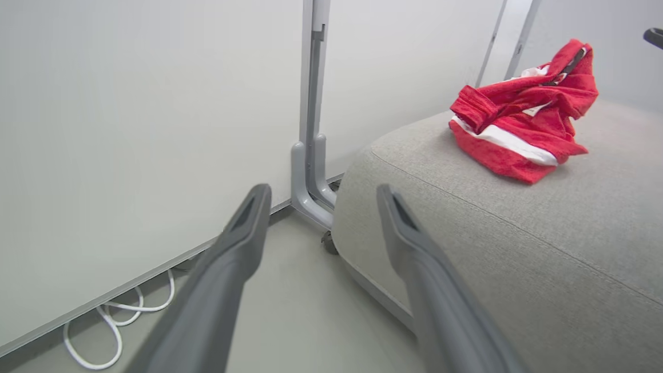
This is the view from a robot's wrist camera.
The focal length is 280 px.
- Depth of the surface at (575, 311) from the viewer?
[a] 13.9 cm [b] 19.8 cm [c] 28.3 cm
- c
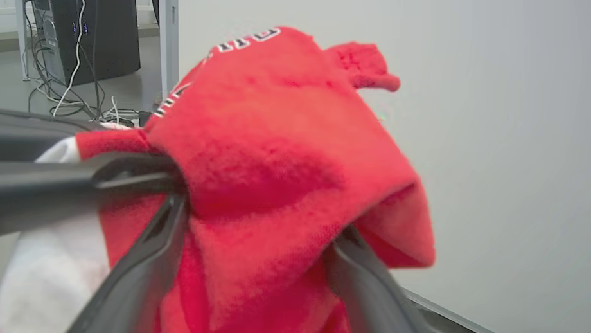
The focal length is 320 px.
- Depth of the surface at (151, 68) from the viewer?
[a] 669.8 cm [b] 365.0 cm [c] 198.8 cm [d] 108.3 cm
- c
